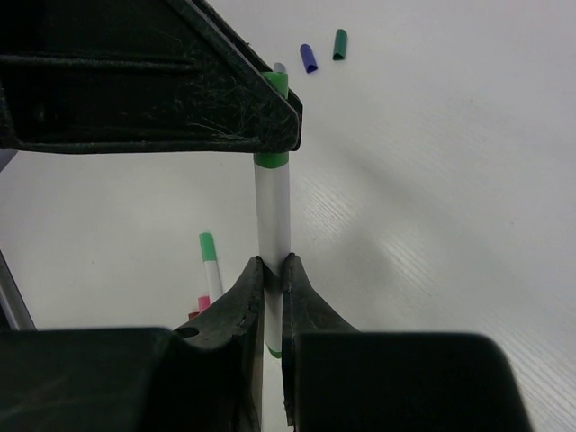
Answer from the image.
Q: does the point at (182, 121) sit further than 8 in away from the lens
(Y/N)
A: N
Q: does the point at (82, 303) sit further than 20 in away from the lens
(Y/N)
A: N
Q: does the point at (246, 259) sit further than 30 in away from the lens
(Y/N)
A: N
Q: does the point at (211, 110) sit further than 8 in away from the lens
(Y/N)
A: N
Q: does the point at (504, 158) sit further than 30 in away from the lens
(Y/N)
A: N
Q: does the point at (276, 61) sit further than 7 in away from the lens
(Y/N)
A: Y
